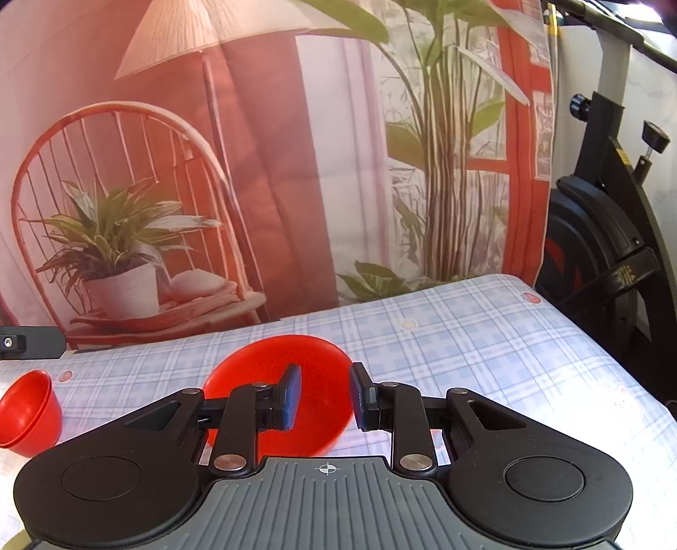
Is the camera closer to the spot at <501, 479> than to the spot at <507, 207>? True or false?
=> true
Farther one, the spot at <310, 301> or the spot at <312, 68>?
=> spot at <310, 301>
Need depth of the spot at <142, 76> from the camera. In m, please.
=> 0.267
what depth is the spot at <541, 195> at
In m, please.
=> 0.418
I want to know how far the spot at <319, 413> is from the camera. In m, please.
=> 0.244
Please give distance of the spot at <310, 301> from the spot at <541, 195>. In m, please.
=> 0.431
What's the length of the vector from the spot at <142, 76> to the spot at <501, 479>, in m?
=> 0.452
